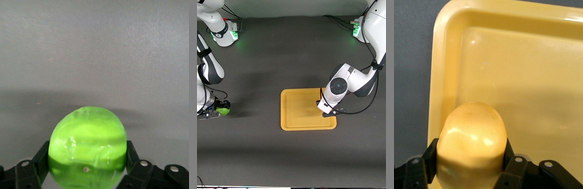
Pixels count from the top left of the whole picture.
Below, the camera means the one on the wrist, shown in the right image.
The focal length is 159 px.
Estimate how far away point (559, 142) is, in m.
0.211
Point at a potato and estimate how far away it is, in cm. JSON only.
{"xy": [472, 135], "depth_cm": 12.2}
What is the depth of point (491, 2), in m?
0.157
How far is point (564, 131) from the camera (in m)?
0.207
